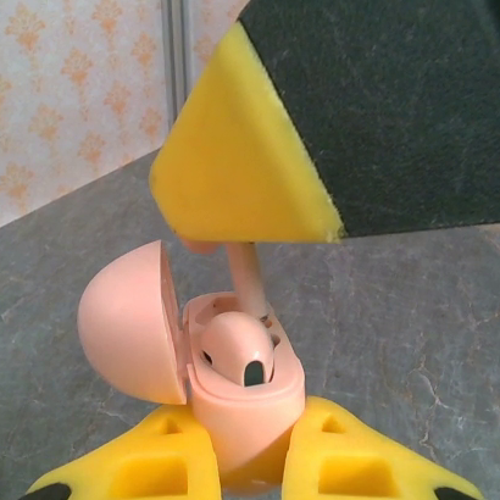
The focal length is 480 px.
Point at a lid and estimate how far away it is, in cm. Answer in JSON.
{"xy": [129, 311], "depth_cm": 7.5}
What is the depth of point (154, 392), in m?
0.075
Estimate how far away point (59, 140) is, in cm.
70.2
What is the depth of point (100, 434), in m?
0.381
